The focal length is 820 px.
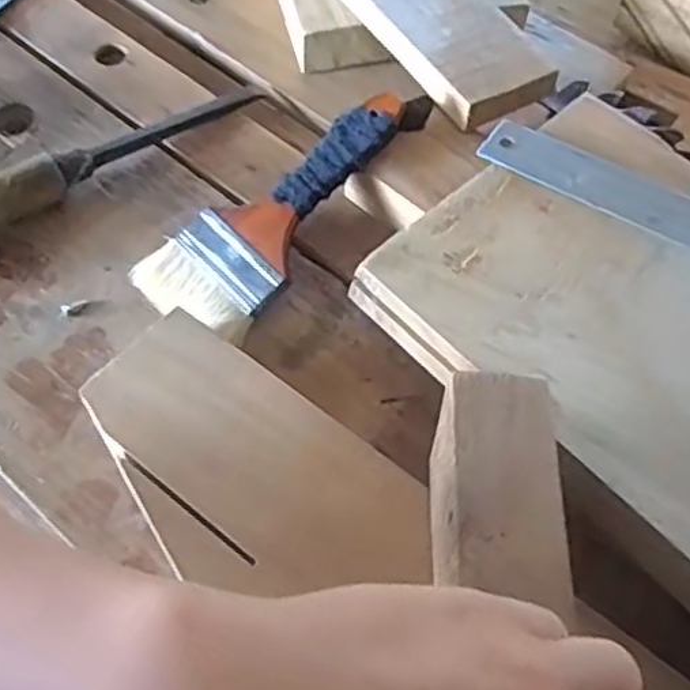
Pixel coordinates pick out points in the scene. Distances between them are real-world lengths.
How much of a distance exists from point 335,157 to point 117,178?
14.5 centimetres

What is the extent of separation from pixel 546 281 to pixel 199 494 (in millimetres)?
194

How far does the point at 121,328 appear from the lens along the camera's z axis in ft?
1.508

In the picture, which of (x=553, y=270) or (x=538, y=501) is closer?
(x=538, y=501)

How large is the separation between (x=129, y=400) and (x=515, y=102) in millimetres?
292

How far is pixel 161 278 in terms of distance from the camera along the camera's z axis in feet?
1.528

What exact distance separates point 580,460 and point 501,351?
0.196 feet

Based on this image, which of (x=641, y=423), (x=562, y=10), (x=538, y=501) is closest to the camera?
(x=538, y=501)

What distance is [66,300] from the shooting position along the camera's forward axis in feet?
1.543

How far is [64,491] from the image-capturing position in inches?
16.19

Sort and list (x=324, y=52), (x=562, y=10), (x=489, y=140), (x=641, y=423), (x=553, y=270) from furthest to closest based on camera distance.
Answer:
1. (x=562, y=10)
2. (x=324, y=52)
3. (x=489, y=140)
4. (x=553, y=270)
5. (x=641, y=423)

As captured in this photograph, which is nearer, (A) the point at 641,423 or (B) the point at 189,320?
(A) the point at 641,423

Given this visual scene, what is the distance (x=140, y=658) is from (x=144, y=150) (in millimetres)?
390

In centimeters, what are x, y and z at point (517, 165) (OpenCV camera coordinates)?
(9.2, -9.6, 43.2)

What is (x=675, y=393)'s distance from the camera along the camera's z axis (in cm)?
37.3

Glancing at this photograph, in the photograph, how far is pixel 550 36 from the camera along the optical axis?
607 mm

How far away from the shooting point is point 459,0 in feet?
1.728

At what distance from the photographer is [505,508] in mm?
282

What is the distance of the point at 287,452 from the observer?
383 millimetres

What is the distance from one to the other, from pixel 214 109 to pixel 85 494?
0.881 feet

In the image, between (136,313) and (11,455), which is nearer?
(11,455)

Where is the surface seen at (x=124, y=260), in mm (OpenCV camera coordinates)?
(-131, -50, 481)

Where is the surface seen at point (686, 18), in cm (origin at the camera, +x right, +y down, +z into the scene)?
(24.6, -23.5, 58.2)
